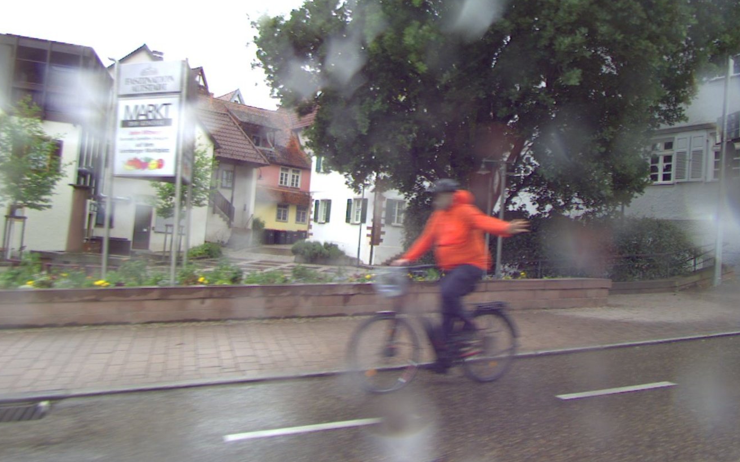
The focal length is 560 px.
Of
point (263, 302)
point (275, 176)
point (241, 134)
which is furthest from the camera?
point (275, 176)

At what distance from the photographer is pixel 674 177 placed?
675 inches

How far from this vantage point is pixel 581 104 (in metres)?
11.9

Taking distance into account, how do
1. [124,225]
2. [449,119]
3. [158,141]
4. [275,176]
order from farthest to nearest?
[275,176], [124,225], [449,119], [158,141]

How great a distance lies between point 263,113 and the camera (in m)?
45.1

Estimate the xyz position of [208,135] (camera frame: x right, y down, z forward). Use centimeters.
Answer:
(-917, -517, 3101)

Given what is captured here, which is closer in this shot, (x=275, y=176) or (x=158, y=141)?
(x=158, y=141)

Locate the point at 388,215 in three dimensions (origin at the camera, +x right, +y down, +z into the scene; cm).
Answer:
(95, -83, 2945)

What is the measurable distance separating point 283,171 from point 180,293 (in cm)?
3525

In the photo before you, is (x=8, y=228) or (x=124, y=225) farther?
(x=124, y=225)

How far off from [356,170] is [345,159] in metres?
0.72

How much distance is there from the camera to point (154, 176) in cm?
949

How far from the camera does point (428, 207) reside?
561 inches

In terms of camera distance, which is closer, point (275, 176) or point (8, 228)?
point (8, 228)

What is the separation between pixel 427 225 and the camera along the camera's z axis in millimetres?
13906

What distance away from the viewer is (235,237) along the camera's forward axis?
34.0m

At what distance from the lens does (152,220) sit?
29.3 metres

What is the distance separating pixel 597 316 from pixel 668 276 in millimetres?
5551

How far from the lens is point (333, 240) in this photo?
30.5m

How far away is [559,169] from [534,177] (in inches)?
106

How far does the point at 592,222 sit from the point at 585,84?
3779mm

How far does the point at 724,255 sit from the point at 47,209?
941 inches

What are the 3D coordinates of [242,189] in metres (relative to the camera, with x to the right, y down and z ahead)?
(-8.35, -2.64, 36.21)
